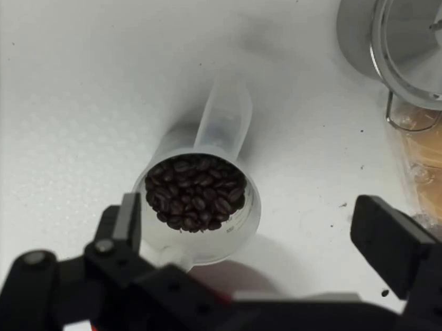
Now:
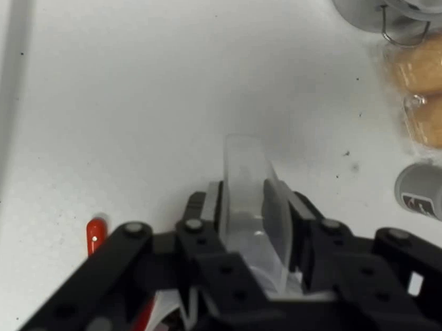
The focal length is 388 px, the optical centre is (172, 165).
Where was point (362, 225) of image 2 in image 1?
[356, 268]
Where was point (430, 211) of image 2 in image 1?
hidden
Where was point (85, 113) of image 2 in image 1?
[67, 166]
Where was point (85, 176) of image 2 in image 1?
[74, 223]
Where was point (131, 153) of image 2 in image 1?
[117, 203]
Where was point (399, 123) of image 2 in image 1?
[405, 176]
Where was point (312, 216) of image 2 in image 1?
on the gripper
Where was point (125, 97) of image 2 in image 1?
[106, 151]
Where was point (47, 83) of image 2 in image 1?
[23, 137]
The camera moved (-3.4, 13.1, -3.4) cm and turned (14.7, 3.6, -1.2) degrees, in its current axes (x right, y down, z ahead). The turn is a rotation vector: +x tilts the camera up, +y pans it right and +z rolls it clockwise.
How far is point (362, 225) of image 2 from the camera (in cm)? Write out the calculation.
Match in image 1: (356, 268)
Lens distortion: small
Without the rotation = (356, 268) rotated by (-14.7, -3.6, 1.2) degrees = (342, 384)
Disparity in y = 384 - 225 = 159 px
Pixels from centre = 384 - 165 = 219 px
Depth = (focal length * move down - pixels from centre * move ahead) / disparity = (388 * 13.1 - 219 * (-3.4)) / 159 = (5082.8 - (-744.6)) / 159 = 5827.4 / 159 = 36.7 cm
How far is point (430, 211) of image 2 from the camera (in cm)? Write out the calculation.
Match in image 1: hidden, so can't triangulate
Depth: about 31.4 cm
